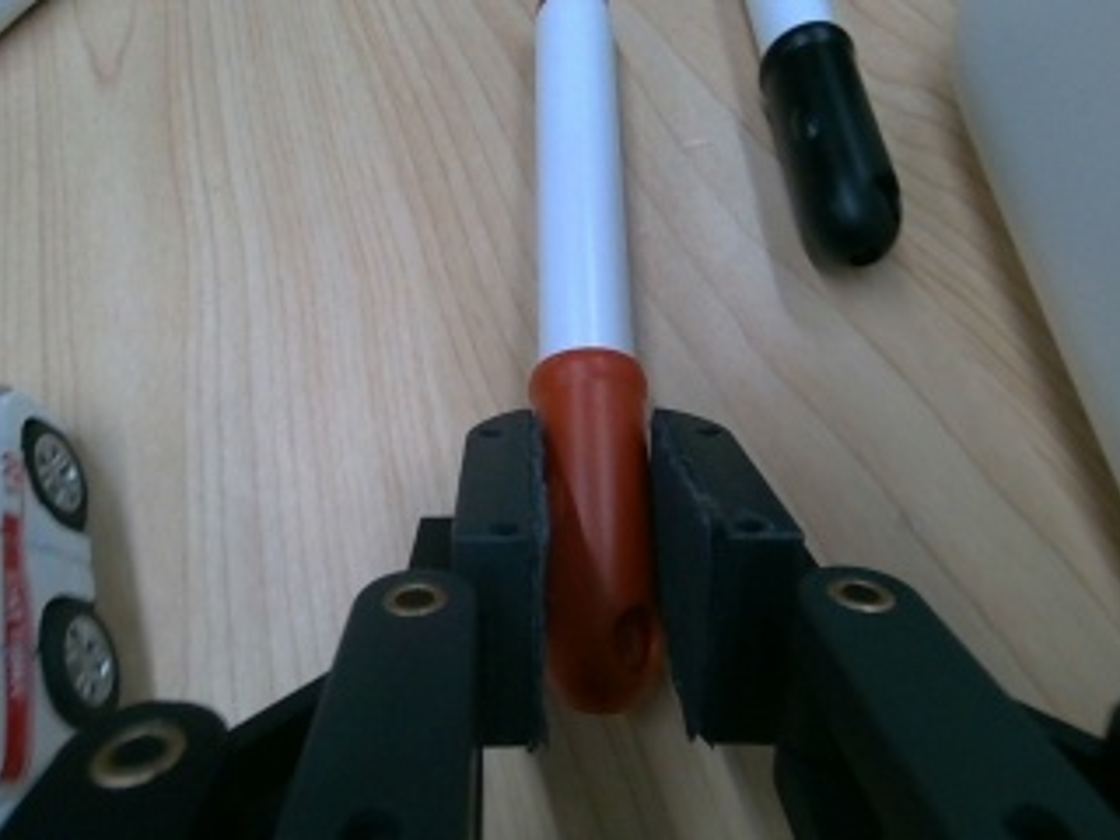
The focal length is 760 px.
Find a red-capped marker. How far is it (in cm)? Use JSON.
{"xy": [607, 645], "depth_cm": 8.2}
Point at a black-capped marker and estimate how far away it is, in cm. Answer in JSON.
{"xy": [827, 138], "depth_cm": 12.7}
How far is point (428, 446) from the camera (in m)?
0.120
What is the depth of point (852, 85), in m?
0.131
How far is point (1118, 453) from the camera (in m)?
0.108
